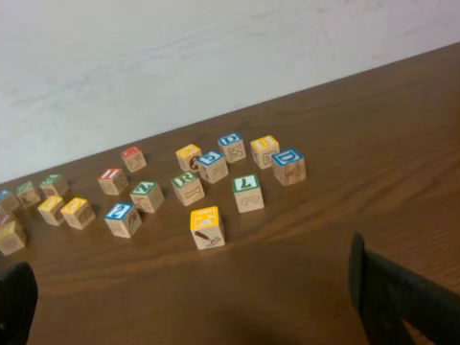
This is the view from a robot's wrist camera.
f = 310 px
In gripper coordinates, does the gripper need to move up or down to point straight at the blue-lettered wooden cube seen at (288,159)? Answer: down
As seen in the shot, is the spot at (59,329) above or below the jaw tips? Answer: below
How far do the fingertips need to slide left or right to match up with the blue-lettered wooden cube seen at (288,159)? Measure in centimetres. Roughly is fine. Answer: right by 12 centimeters
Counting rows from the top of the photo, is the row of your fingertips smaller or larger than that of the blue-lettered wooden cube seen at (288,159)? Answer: larger
